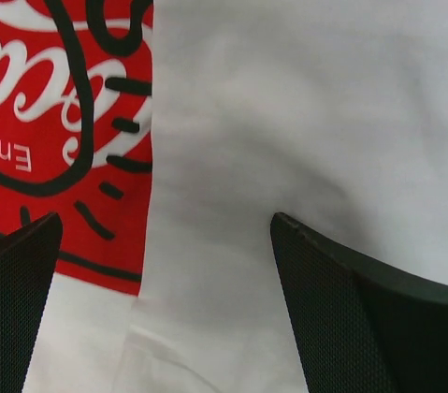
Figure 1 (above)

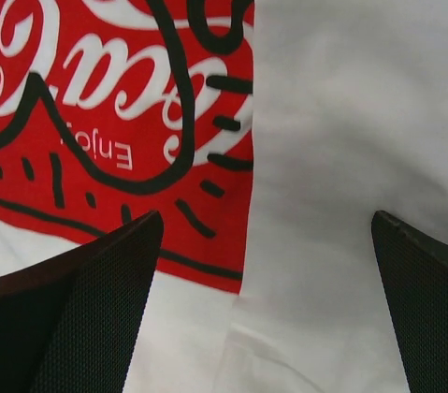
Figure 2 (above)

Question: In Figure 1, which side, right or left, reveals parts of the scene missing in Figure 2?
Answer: Right.

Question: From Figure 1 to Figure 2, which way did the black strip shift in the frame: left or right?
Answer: Right.

